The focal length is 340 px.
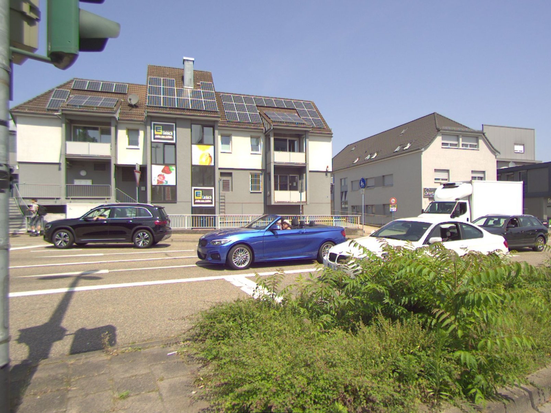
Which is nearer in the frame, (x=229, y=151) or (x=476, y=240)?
(x=476, y=240)

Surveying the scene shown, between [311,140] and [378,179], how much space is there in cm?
1355

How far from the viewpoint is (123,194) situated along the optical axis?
2532cm

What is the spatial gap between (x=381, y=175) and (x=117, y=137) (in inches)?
1117

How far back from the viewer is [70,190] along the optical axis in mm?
24113

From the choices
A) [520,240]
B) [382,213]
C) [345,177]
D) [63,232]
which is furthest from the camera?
[345,177]

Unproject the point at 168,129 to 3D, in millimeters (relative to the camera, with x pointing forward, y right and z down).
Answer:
(24173, -7681, -5259)

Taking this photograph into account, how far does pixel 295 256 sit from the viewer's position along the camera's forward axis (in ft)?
32.8

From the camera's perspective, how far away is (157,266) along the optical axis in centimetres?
814

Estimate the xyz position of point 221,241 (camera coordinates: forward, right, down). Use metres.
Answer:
(8.39, -1.33, 0.84)

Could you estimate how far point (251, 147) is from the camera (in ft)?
93.5

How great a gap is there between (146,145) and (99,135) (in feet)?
14.9

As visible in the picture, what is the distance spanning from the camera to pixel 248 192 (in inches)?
1117

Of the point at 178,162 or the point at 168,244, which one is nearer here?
the point at 168,244

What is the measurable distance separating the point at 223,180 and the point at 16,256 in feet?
62.6

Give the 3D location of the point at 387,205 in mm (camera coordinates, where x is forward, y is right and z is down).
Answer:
(38953, 12755, -63)

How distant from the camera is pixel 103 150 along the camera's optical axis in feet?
77.6

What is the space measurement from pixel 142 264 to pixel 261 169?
69.1 feet

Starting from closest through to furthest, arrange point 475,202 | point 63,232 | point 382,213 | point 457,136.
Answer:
1. point 63,232
2. point 475,202
3. point 457,136
4. point 382,213

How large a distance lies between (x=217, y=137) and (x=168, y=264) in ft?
66.8

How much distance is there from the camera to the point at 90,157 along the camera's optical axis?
23936mm

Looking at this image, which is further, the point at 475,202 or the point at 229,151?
the point at 229,151

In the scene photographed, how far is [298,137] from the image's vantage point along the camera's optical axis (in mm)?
29789
